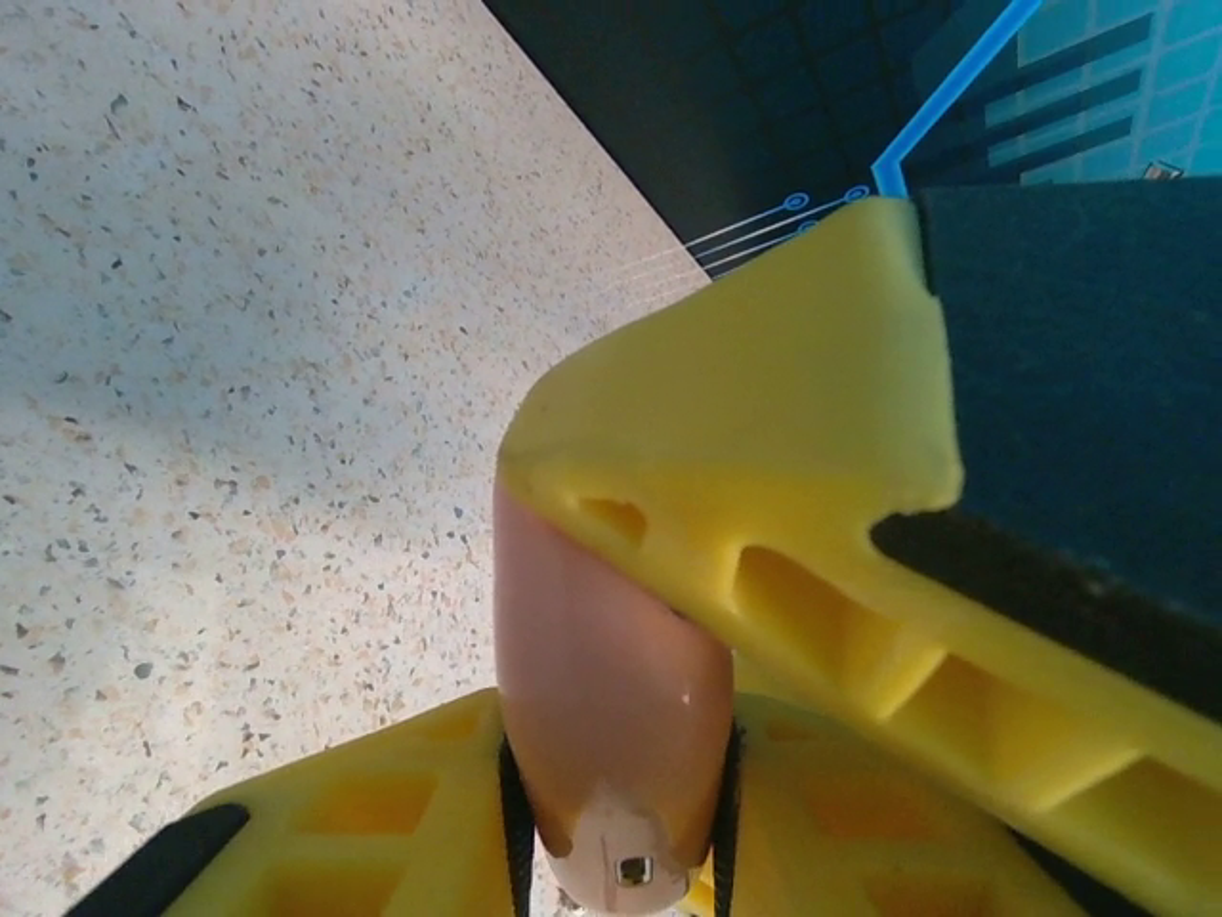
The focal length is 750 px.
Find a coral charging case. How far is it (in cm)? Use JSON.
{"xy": [611, 671], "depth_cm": 6.2}
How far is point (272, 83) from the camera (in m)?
0.213
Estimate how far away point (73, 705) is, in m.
0.133
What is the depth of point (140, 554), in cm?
15.0
